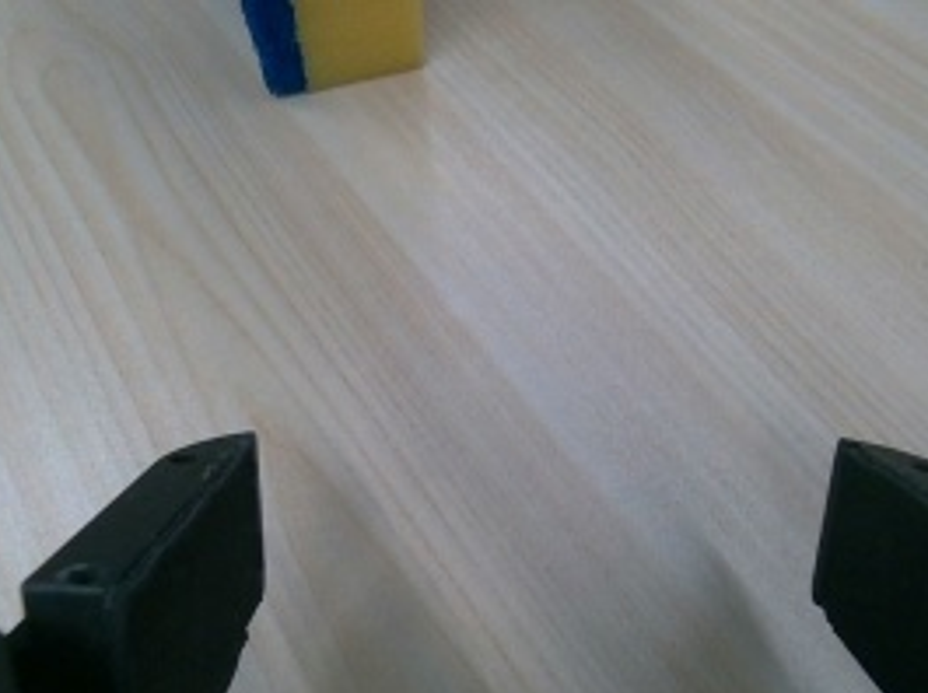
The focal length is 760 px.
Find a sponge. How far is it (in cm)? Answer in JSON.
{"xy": [327, 43], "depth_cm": 15.2}
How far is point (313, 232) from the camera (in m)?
0.147
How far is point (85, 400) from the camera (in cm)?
13.3
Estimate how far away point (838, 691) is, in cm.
11.2
